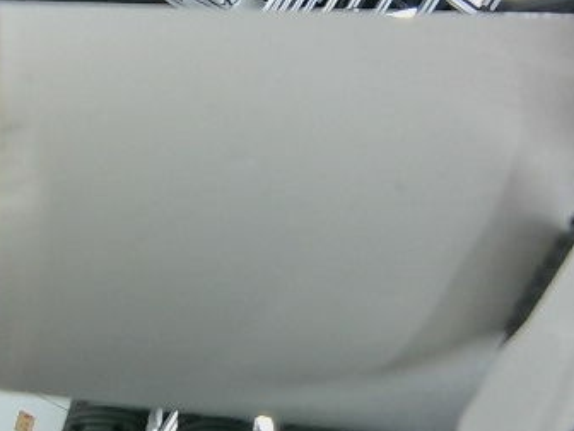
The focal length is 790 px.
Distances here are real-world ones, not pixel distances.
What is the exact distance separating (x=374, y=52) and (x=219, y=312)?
1.55 inches

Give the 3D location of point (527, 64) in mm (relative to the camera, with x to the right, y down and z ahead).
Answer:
(31, -20, 107)

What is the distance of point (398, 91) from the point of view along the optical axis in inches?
4.04

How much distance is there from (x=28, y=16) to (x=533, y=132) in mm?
67

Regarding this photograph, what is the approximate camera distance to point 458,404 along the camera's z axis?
0.110 m

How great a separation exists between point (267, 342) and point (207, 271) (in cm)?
1.3

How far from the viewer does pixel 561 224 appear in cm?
10.2

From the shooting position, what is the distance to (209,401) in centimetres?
11.2

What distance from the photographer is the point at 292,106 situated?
0.330 ft

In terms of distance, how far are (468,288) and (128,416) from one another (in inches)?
2.43

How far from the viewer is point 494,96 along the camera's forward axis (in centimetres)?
10.4

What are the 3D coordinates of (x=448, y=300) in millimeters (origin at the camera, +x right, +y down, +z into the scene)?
(21, 11, 104)

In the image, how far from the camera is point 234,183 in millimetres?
99

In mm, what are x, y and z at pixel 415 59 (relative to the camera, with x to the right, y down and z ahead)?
(17, -20, 105)

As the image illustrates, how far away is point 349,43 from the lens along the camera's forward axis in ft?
0.344

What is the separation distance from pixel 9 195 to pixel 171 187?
21mm

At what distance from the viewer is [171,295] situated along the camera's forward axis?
10.2cm
